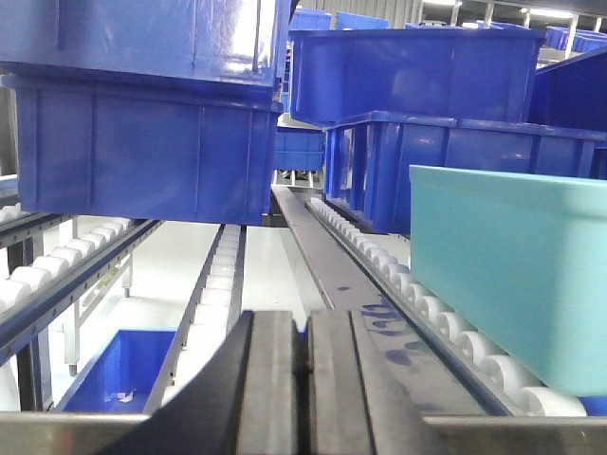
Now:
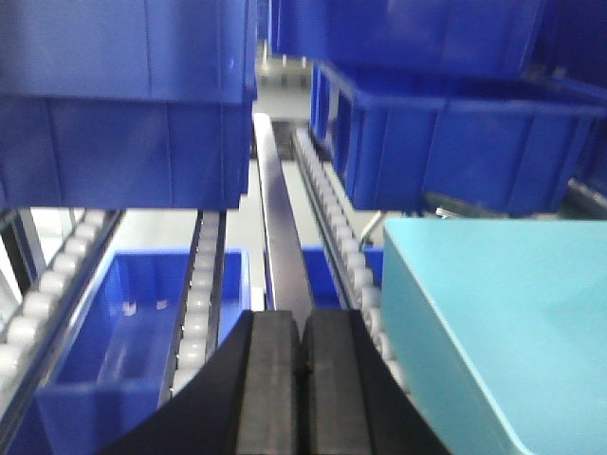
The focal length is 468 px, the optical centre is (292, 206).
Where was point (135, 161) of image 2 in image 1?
[165, 163]
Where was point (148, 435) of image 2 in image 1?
on the gripper
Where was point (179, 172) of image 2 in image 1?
[206, 175]
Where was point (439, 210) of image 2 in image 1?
hidden
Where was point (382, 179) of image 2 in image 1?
[400, 196]
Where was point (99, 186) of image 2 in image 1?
[127, 188]
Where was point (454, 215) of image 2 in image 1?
hidden
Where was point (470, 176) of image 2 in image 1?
hidden
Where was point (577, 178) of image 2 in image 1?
hidden
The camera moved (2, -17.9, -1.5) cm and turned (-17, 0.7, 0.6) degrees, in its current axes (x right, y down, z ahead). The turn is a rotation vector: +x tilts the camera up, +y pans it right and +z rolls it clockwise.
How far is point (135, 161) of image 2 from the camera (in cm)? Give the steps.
Same point in image 1: (165, 163)
Lens distortion: small
Corrected for the turn = (165, 163) rotated by (17, -0.7, -0.6) degrees = (148, 16)
Parallax in y = 16 - 161 = -145 px
Pixels from centre = 16 - 206 = -190 px
Depth = (focal length * move down - pixels from centre * move ahead) / parallax = (468 * (-17.9) - (-190) * (-1.5)) / (-145) = (-8377.2 - 285) / (-145) = -8662.2 / (-145) = 59.7 cm
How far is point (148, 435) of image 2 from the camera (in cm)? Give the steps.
Same point in image 1: it moves with the camera, so can't triangulate
Depth by eye: about 7.0 cm
